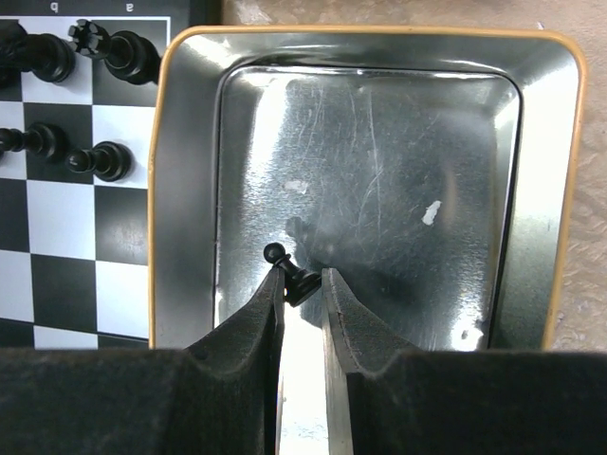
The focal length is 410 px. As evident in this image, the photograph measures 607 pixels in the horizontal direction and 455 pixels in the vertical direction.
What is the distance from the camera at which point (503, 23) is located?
0.147 metres

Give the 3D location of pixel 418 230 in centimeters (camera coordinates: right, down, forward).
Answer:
(4.4, 0.1, 15.9)

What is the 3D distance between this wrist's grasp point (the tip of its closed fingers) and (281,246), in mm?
20

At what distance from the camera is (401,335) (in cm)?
16.5

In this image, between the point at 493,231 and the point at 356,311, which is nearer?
the point at 356,311

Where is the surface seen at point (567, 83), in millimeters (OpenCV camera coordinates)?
(69, -38, 107)

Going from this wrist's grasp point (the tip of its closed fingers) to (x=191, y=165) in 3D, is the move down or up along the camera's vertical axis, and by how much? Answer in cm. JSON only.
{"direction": "up", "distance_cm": 4.0}

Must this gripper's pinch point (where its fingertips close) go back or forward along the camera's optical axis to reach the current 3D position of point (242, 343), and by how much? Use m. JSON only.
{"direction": "back", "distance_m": 0.069}

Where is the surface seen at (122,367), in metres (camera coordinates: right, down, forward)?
(-0.015, 0.011, 0.033)

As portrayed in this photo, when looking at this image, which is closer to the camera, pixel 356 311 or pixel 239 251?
pixel 356 311

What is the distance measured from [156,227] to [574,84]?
123mm

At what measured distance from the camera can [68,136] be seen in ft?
0.545

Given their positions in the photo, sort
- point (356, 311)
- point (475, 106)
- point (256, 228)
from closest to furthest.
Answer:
point (356, 311), point (475, 106), point (256, 228)

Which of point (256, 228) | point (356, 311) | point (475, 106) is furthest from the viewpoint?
point (256, 228)

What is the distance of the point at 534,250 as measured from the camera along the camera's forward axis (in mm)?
127

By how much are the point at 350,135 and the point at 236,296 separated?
82 millimetres

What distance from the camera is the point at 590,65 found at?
0.144 meters

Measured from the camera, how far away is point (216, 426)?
4.7 centimetres

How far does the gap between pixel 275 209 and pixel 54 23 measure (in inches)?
4.41

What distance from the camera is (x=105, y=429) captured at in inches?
1.18

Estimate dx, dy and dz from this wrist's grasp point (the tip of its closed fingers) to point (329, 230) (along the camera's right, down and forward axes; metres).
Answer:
(0.010, -0.016, 0.016)

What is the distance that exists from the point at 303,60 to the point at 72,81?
9.1 centimetres

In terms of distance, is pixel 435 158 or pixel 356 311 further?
pixel 435 158

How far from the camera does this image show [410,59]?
143mm

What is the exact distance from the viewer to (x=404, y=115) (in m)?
0.154

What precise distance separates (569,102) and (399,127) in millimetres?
60

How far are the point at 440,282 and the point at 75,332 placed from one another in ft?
0.511
